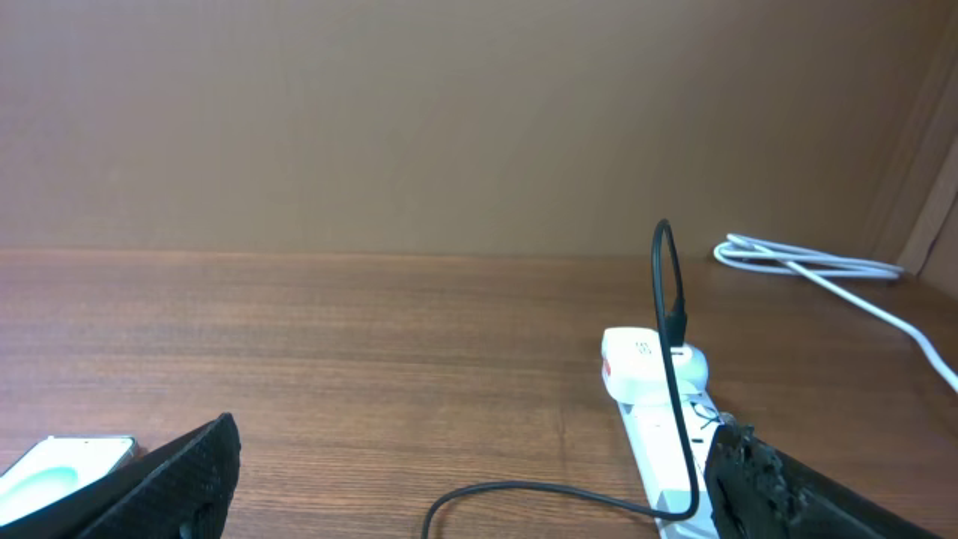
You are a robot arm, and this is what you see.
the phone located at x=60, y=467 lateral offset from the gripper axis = 0.268 metres left
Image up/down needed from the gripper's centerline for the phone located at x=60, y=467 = down
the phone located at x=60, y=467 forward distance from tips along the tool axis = 0.156 metres
